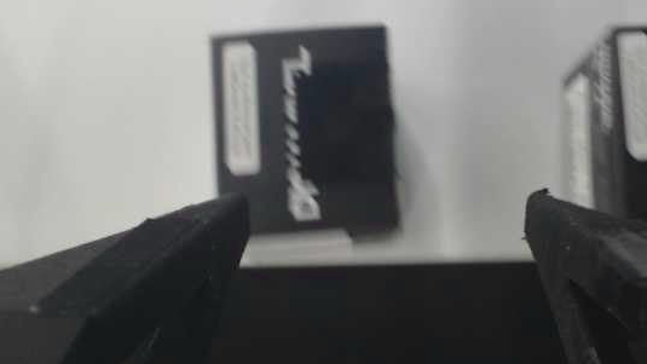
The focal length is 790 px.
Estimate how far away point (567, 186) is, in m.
0.257
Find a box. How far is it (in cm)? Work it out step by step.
Pixel: (301, 97)
Opposite edges: (300, 31), (309, 231)
Apparent span = sqrt((309 - 300)^2 + (231 - 31)^2) = 200 px
Physical span ≈ 5.4 cm
Distance = focal length * physical span / apparent span = 790 * 5.4 / 200 = 21.3 cm
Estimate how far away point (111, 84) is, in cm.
26.8
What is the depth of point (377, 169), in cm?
20.7
